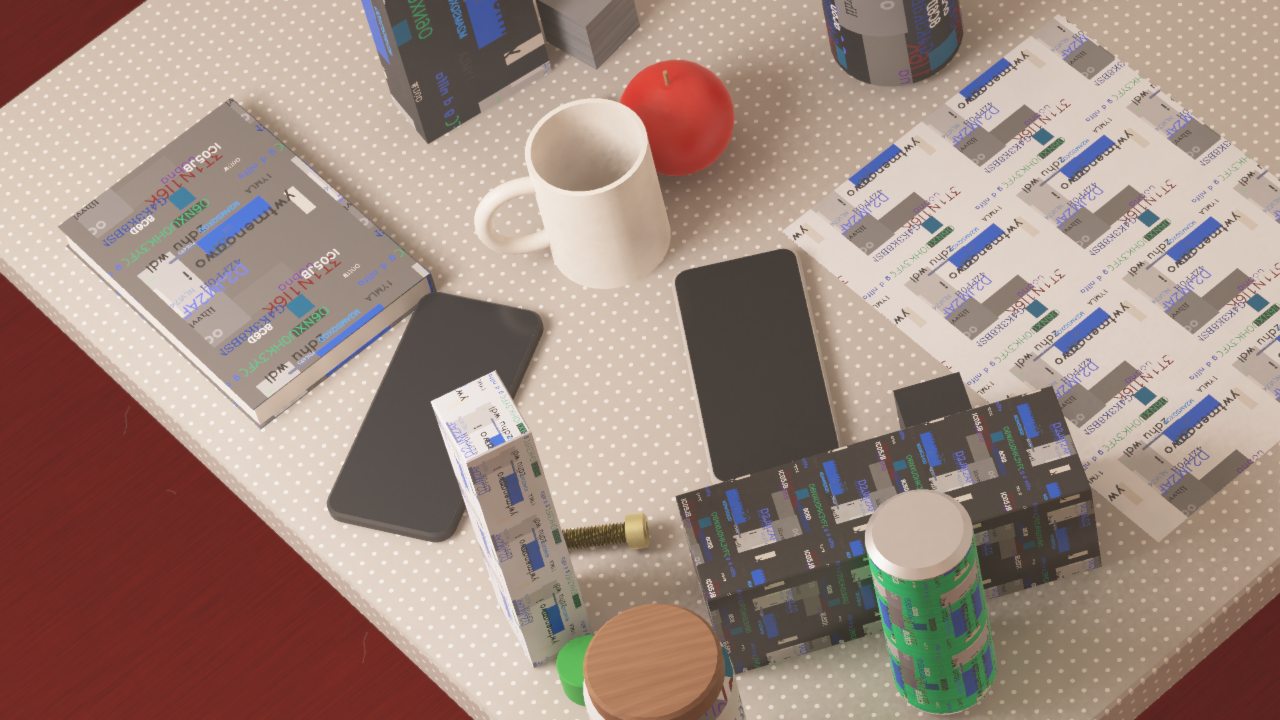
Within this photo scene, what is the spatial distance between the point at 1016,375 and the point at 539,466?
1.032 feet

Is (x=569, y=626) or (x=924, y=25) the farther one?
(x=924, y=25)

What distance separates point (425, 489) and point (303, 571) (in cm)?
86.8

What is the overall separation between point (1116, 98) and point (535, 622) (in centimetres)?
46.5

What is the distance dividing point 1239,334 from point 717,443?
28.4cm

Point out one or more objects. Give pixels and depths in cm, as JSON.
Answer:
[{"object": "can", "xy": [931, 601], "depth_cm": 222.5}, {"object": "mug", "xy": [588, 196], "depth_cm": 244.1}]

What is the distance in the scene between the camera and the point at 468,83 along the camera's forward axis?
2572mm

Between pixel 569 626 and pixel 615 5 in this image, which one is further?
pixel 615 5

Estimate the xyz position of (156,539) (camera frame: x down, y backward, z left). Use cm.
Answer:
(13.1, -333.0, 35.4)

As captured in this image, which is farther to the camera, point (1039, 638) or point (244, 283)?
point (244, 283)

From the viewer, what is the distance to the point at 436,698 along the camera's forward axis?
3.210 m

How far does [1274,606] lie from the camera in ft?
10.322

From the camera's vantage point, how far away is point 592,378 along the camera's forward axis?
2474mm

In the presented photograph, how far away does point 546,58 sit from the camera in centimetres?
259.6

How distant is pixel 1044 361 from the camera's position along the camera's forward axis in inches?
95.77

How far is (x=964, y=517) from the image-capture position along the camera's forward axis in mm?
2222

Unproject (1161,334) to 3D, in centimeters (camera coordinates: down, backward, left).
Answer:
(-1.4, -243.1, -27.9)

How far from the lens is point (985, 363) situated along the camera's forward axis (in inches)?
95.98
